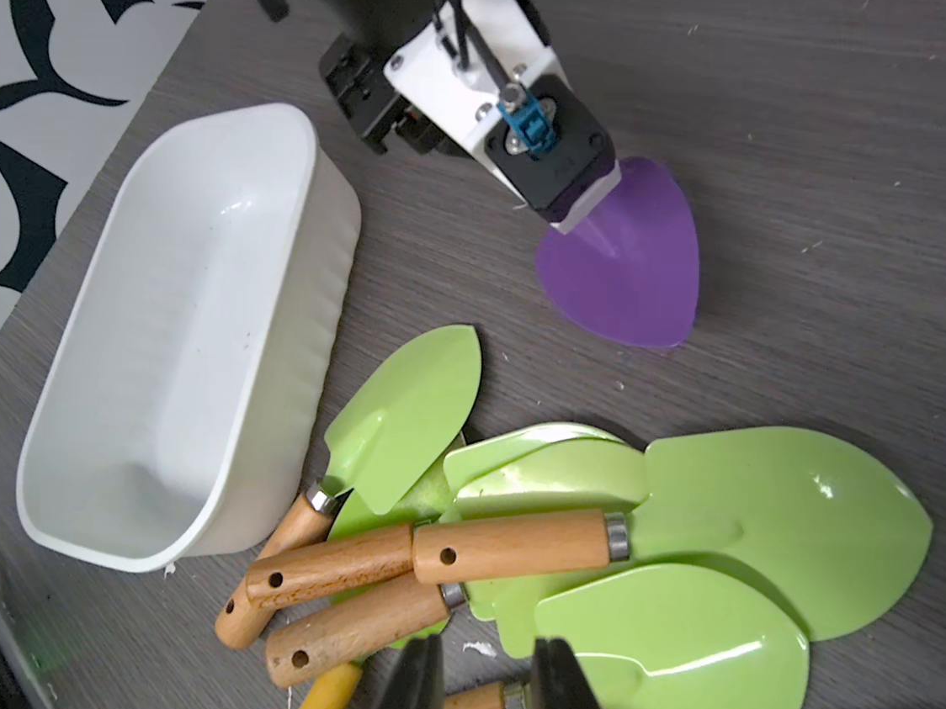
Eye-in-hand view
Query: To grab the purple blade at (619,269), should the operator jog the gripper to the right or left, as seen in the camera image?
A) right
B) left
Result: A) right
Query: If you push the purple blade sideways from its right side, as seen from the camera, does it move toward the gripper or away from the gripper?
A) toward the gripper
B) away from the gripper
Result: A) toward the gripper
